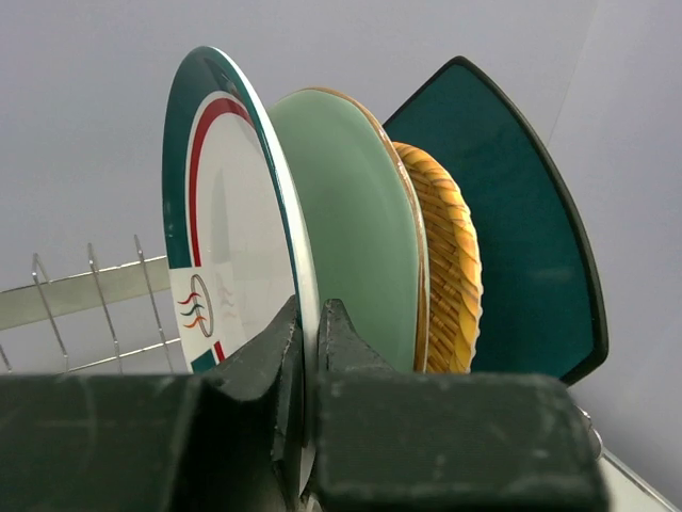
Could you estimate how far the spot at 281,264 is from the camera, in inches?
It's roughly 6.4 inches from the lens.
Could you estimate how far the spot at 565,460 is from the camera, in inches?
It's roughly 1.2 inches from the lens.
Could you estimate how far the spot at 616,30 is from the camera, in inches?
It's roughly 19.6 inches from the lens.
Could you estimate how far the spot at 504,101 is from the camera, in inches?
It's roughly 7.9 inches from the lens.
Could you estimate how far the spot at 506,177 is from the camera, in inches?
It's roughly 7.8 inches from the lens.
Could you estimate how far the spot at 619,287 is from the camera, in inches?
It's roughly 22.1 inches from the lens.
